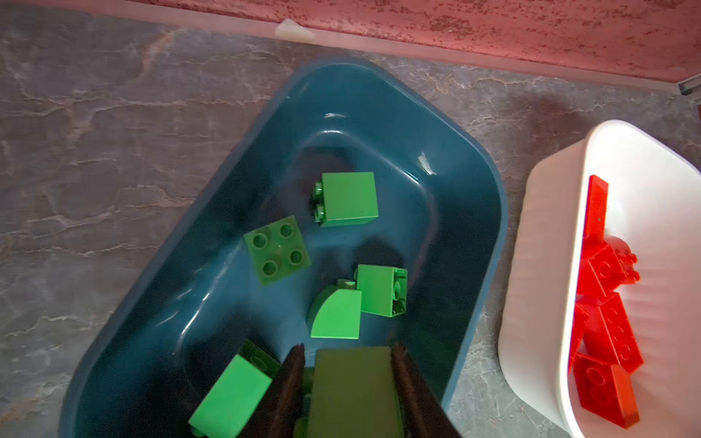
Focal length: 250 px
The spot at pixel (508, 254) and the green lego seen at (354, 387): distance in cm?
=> 22.2
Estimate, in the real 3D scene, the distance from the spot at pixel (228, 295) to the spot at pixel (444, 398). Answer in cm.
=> 14.7
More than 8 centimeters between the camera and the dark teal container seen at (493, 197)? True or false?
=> true
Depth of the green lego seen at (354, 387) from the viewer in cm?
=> 7.8
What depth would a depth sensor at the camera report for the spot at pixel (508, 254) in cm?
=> 23.8
